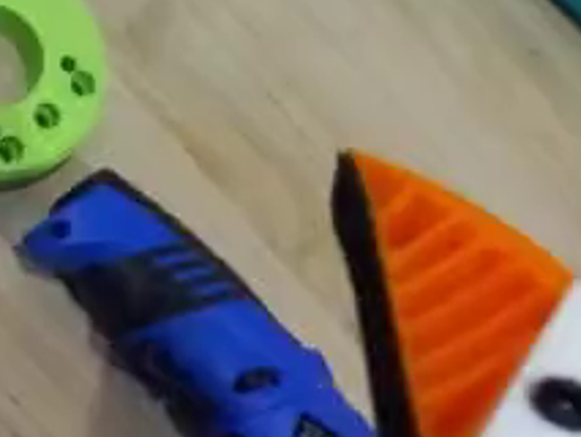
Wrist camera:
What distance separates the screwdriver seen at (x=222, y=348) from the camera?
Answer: 0.34 meters
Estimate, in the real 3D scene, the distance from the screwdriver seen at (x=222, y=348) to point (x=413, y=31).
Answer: 0.20 meters
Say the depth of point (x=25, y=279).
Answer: 0.35 meters
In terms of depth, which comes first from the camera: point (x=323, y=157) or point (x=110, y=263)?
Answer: point (x=110, y=263)
